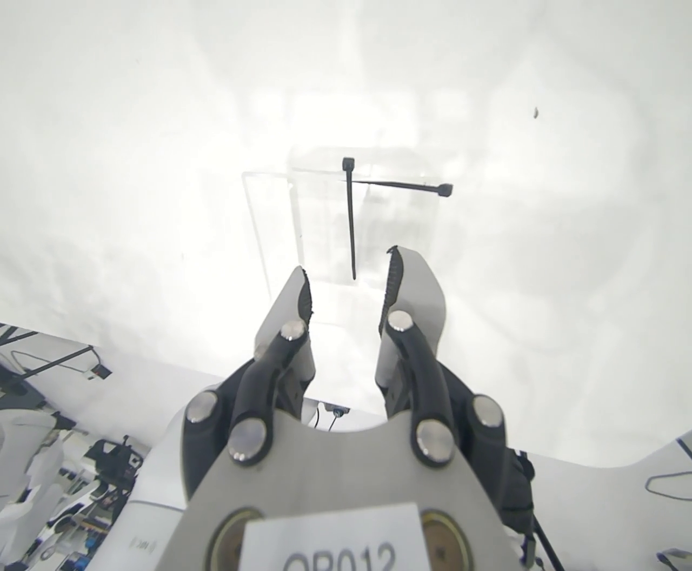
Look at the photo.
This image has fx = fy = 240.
Operator: which of point (394, 28) and point (619, 300) does the camera see from farther away
Robot: Point (619, 300)
Operator: quick q: point (93, 157) farther from cam than point (146, 386)? (yes/no)
Robot: No
Operator: Point (389, 146) vs point (610, 403), which is nearer the lens?
Robot: Point (389, 146)
Operator: What's the depth of point (373, 47) in this frame? (in centimeters)
Robot: 11.5 centimetres
Operator: What's the spatial distance between point (610, 403) and point (619, 300)? (in centimeters)
Robot: 10.6 centimetres
Operator: How far off is point (373, 47) from point (389, 146)? (in centimeters)
Robot: 4.3 centimetres
Operator: So how far is point (93, 157) from point (394, 28)? (in centimeters)
Robot: 22.6 centimetres
